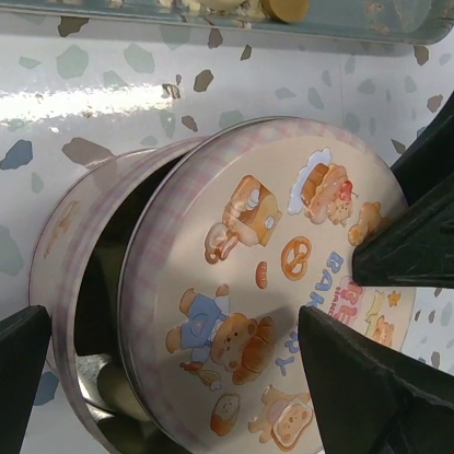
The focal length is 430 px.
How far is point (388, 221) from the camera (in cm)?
17.4
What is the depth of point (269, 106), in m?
0.239
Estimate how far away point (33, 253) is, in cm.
18.3
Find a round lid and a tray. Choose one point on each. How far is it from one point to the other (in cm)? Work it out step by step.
Round lid: pixel (248, 234), depth ≈ 14.1 cm
Tray: pixel (375, 10), depth ≈ 26.7 cm
Difference across the image ≈ 17.4 cm
Depth difference = 26.7 - 14.1 = 12.6 cm
Total distance = √(difference across the image² + depth difference²) = √(17.4² + 12.6²) = 21.5 cm
